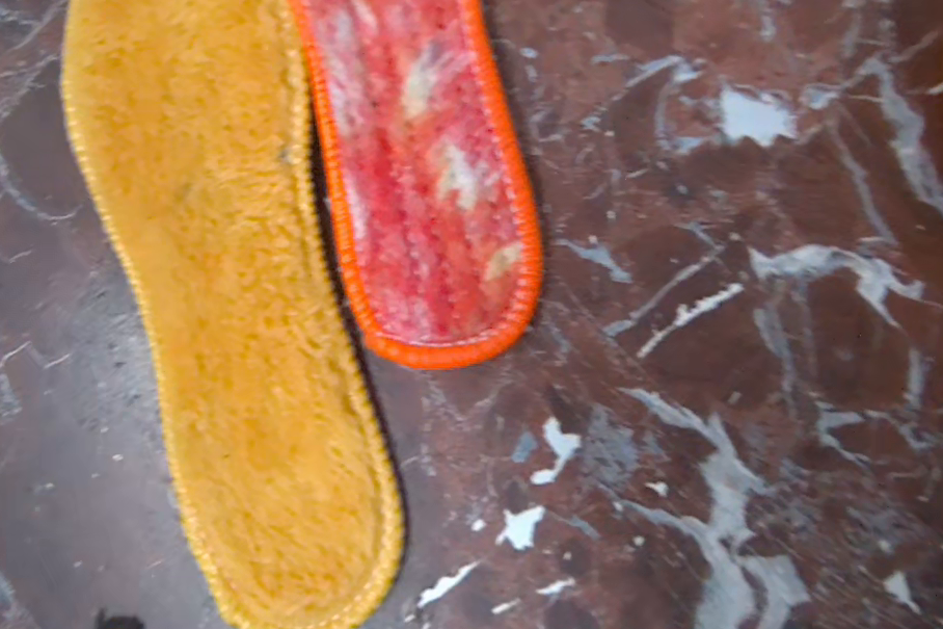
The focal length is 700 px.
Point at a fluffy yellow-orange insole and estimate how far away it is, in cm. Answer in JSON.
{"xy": [184, 56], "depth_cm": 22.1}
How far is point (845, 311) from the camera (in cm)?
18.6
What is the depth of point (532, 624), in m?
0.187
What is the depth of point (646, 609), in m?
0.183
